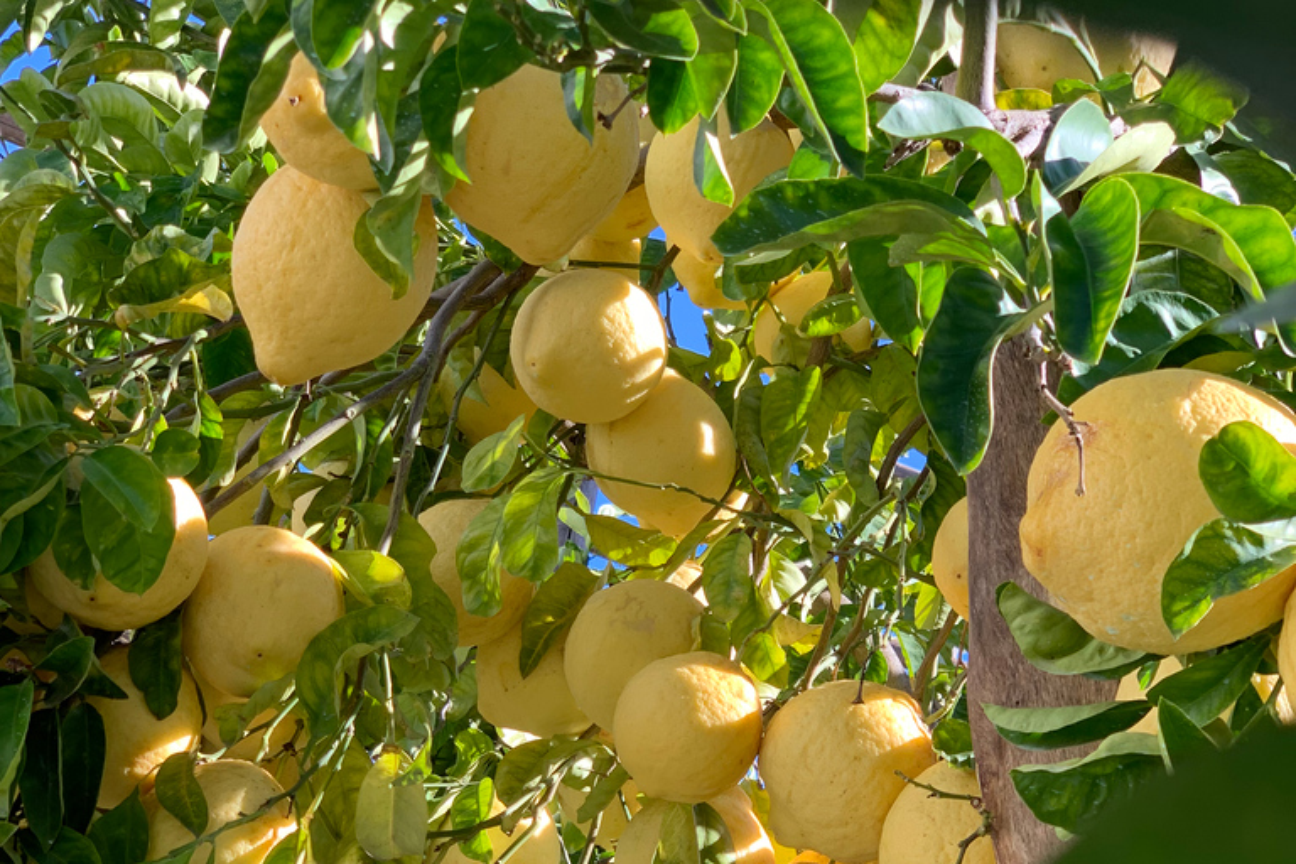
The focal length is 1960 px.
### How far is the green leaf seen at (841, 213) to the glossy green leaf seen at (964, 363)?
That's roughly 8.6 cm.

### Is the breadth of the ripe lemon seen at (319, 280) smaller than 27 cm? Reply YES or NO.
YES

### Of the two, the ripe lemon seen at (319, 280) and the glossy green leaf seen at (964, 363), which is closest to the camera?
It's the glossy green leaf.

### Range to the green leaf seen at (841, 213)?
It's 86.0 cm away.

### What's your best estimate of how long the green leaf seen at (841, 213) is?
11.2 cm or so.

